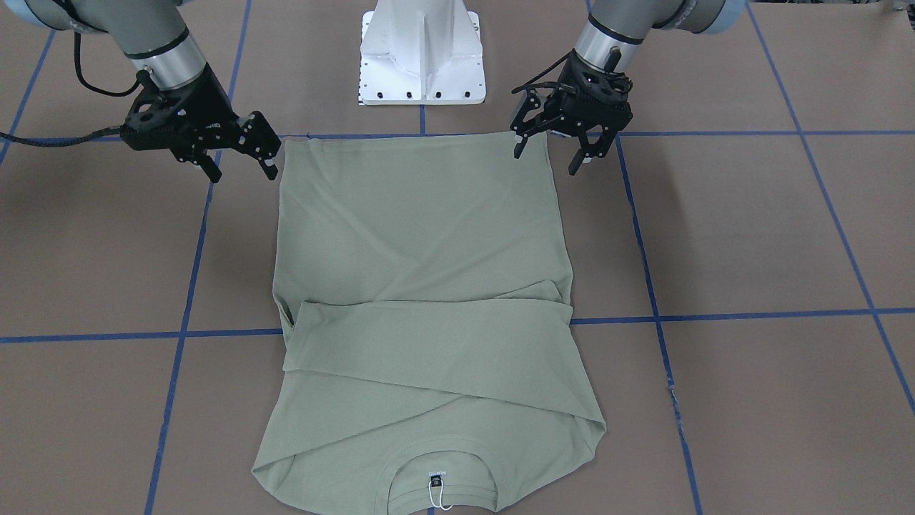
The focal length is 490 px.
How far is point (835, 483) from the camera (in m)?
0.756
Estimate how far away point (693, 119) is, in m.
1.053
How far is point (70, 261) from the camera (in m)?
0.850
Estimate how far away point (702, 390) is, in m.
0.810
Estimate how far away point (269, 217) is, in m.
0.905
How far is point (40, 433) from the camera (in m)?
0.735
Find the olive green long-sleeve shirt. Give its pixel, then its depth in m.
(432, 362), 0.800 m
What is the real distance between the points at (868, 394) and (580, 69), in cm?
72.4
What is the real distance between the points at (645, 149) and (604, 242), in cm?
24.3
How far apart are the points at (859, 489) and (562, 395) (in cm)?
46.9
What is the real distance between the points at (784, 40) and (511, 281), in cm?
92.7
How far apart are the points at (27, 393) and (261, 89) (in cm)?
66.9
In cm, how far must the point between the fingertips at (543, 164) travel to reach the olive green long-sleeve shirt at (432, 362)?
36.0
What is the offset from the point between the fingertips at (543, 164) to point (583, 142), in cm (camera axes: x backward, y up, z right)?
5.2, 2.1, 4.9
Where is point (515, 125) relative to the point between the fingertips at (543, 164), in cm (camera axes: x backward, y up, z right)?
5.8, 4.4, -5.0
